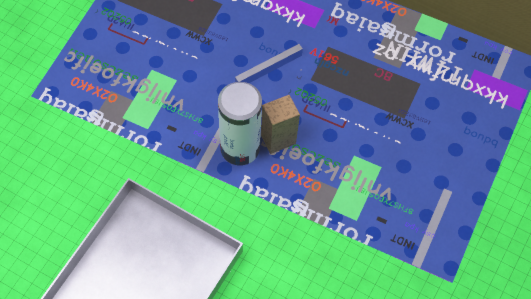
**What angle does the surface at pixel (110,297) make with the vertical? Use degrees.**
approximately 90 deg

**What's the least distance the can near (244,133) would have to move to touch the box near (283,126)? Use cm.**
approximately 0.8 centimetres

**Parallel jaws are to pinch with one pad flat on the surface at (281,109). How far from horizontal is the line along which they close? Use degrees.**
approximately 90 deg

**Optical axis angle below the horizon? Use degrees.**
approximately 63 deg

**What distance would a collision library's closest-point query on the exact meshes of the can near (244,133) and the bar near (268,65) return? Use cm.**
approximately 6.8 centimetres

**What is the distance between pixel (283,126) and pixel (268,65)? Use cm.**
approximately 13.3 centimetres

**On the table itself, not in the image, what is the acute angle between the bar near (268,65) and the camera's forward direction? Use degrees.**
approximately 55 deg

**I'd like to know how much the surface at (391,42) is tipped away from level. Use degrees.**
approximately 0 deg

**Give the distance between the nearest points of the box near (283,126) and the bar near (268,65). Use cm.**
approximately 7.9 centimetres

